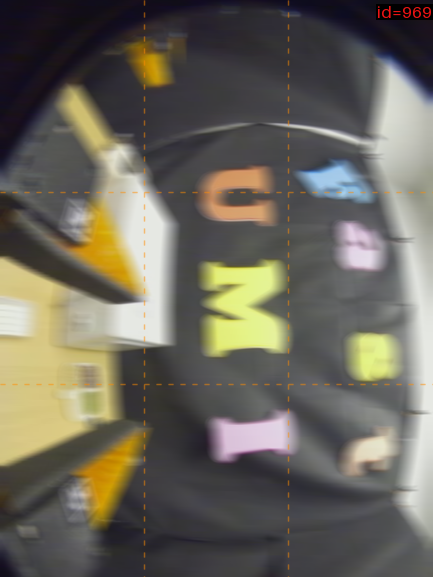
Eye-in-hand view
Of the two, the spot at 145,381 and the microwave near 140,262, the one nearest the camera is the microwave near 140,262.
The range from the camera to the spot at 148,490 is 662 millimetres.
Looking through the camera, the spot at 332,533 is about 427 millimetres away.
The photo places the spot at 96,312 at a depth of 442 millimetres.
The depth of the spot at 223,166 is 1047 millimetres.
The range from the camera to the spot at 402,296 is 783 millimetres.
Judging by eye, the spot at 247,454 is 671 millimetres from the camera.
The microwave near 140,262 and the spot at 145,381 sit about 483 millimetres from each other.
